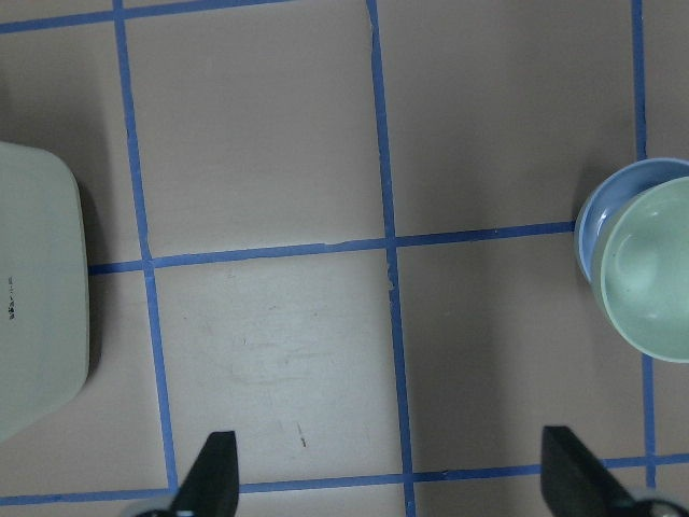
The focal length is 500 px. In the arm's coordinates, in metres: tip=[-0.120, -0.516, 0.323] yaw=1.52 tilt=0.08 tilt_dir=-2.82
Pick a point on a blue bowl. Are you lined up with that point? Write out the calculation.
Blue bowl: pixel (642, 175)
Where the gripper would land: (372, 305)
Offset right in the picture ≈ 0.234 m
Offset up in the picture ≈ 0.115 m
Picture right, in the arm's axes = (cos(yaw), sin(yaw)) = (cos(1.52), sin(1.52)) = (0.051, 0.999)
Picture up, in the arm's axes = (-sin(yaw), cos(yaw)) = (-0.999, 0.051)
Move = offset right · picture right + offset up · picture up = 0.234 · (0.051, 0.999) + 0.115 · (-0.999, 0.051) = (-0.103, 0.240) m
Goal = tip + move = (-0.120, -0.516) + (-0.103, 0.240) = (-0.223, -0.276) m
Distance to move = √((-0.103)² + 0.240²) = 0.261 m
Lined up (within 0.02 m)? 0.261 ≥ 0.02, so no
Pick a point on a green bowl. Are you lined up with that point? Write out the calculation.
Green bowl: pixel (640, 266)
Where the gripper would land: (372, 305)
Offset right in the picture ≈ 0.249 m
Offset up in the picture ≈ 0.034 m
Picture right, in the arm's axes = (cos(yaw), sin(yaw)) = (cos(1.52), sin(1.52)) = (0.051, 0.999)
Picture up, in the arm's axes = (-sin(yaw), cos(yaw)) = (-0.999, 0.051)
Move = offset right · picture right + offset up · picture up = 0.249 · (0.051, 0.999) + 0.034 · (-0.999, 0.051) = (-0.021, 0.250) m
Goal = tip + move = (-0.120, -0.516) + (-0.021, 0.250) = (-0.141, -0.266) m
Distance to move = √((-0.021)² + 0.250²) = 0.251 m
Lined up (within 0.02 m)? 0.251 ≥ 0.02, so no
